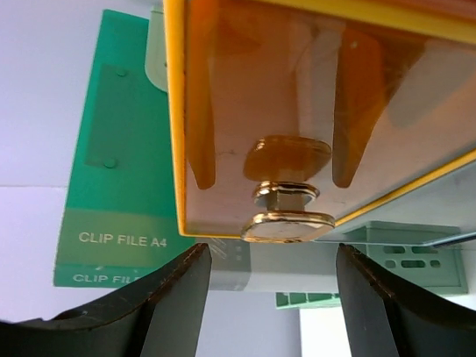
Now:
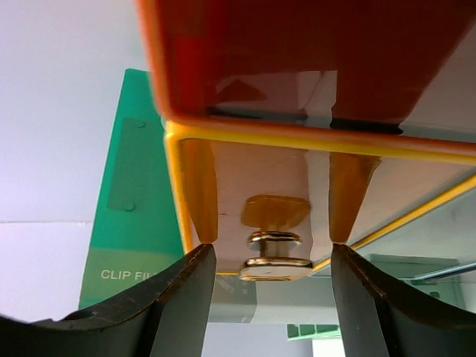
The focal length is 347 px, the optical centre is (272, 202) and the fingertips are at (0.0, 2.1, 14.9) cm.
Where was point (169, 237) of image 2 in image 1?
[157, 197]
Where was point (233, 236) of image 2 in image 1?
[236, 189]
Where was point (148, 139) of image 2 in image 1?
[130, 90]
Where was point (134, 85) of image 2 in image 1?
[115, 28]
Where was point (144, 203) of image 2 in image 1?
[127, 159]
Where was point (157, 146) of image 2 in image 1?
[140, 96]
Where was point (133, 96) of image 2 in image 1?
[114, 40]
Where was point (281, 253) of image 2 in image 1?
[296, 207]
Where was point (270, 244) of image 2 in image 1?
[282, 196]
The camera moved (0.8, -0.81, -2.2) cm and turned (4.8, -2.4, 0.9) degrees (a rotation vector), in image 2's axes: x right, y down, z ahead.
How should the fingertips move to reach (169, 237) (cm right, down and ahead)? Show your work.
Match in image 1: (157, 197)
Lens distortion: small
Without the rotation = (157, 197) rotated by (-4.8, 2.4, -0.9) degrees = (173, 228)
Disparity in y = 228 - 237 = -9 px, too small to triangulate
Depth ≈ 26.7 cm
Right of the camera = (x - centre x) * depth / focal length = (169 - 272) * 26.7 / 347 = -7.9 cm
Down from the camera = (y - centre y) * depth / focal length = (237 - 202) * 26.7 / 347 = 2.7 cm
Offset = (right, down, depth) - fingertips = (-7.9, 2.7, 26.7) - (0.0, 2.1, 14.9) = (-7.9, 0.6, 11.8) cm
Would closing now pinch that exact spot? no
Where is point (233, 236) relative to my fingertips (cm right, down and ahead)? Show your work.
Match in image 1: (236, 189)
Lens distortion: small
Without the rotation = (236, 189) rotated by (-4.8, 2.4, -0.9) degrees = (251, 219)
Disparity in x = 251 - 233 = 18 px
Pixels from centre = 251 - 272 = -21 px
Depth = (focal length * move right - pixels from centre * move ahead) / disparity = (347 * 0.8 - (-21) * (-2.2)) / 18 = (277.6 - 46.2) / 18 = 231.4 / 18 = 12.9 cm
Right of the camera = (x - centre x) * depth / focal length = (233 - 272) * 12.9 / 347 = -1.4 cm
Down from the camera = (y - centre y) * depth / focal length = (236 - 202) * 12.9 / 347 = 1.3 cm
Offset = (right, down, depth) - fingertips = (-1.4, 1.3, 12.9) - (0.0, 2.1, 14.9) = (-1.4, -0.8, -2.0) cm
Would closing now pinch that exact spot? no
